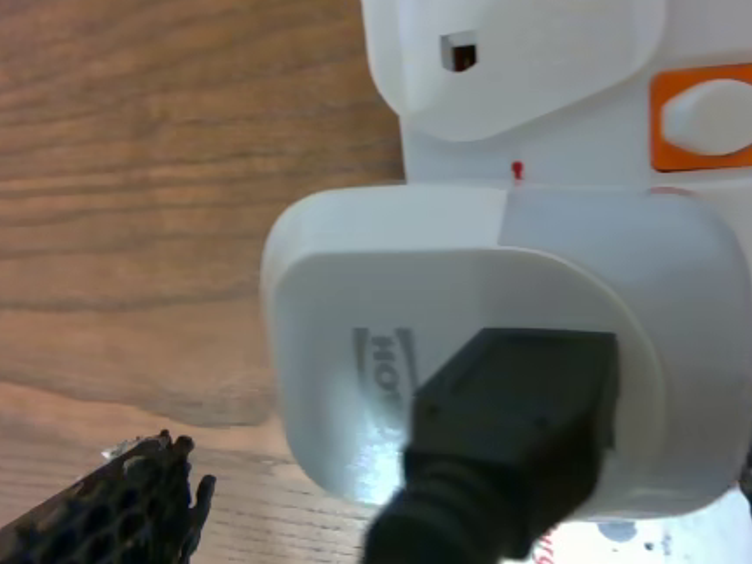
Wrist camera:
- the orange-framed switch horizontal side vs hand: right
- fingertip-to-white adapter distance (m): 0.05
- gripper-frame vertical shift to the orange-framed switch (m; positive means up): 0.06
